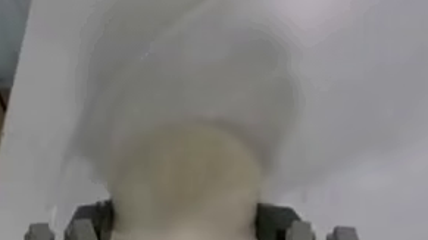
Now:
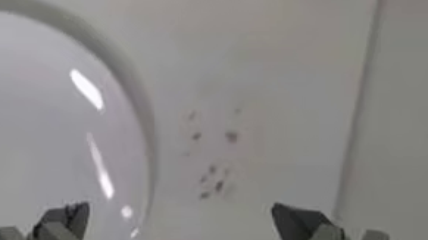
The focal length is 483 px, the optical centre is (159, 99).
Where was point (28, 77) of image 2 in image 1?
out of view
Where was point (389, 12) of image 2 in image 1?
out of view
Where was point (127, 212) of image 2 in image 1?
out of view
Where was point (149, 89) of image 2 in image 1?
out of view
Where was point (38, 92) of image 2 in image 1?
out of view
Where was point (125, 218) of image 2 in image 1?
out of view
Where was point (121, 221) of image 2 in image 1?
out of view
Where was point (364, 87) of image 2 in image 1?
out of view
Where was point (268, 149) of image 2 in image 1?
out of view
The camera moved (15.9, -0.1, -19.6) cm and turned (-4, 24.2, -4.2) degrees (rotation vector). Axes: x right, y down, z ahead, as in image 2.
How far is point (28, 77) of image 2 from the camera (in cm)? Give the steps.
Match in image 1: out of view, so can't triangulate
Depth by eye ≈ 46.4 cm
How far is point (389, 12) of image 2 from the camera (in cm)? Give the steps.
Match in image 1: out of view, so can't triangulate
Depth by eye ≈ 58.4 cm
